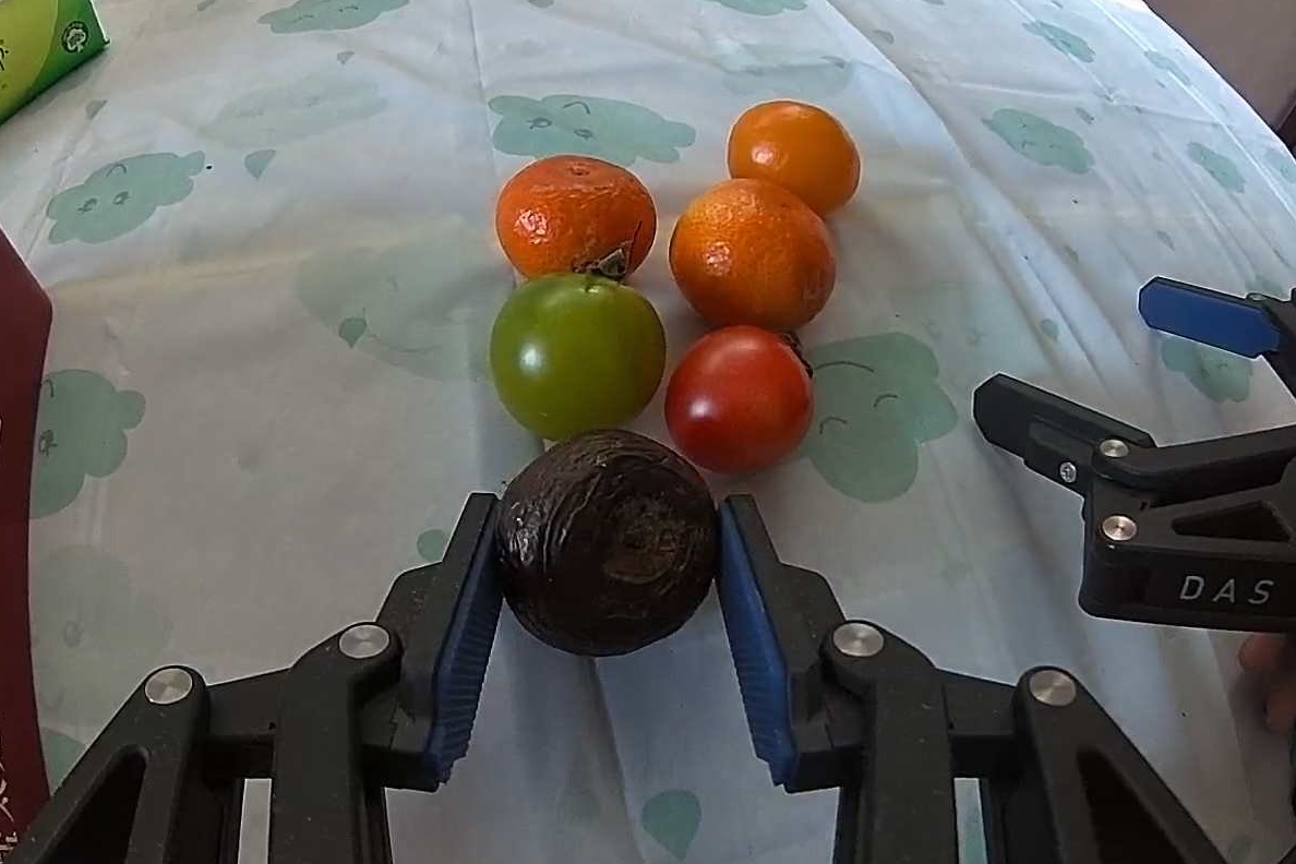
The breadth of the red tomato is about 0.031 metres.
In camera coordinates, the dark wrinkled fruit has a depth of 0.103 metres.
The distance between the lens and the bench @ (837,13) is 0.288 metres.
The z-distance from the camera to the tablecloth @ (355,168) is 0.195 metres.
